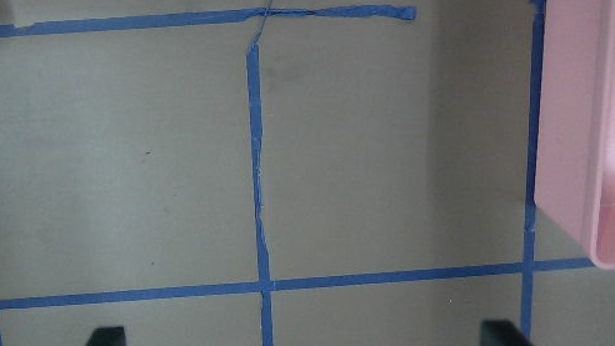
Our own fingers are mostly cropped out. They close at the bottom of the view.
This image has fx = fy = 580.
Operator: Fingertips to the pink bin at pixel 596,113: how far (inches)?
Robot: around 13.0 inches
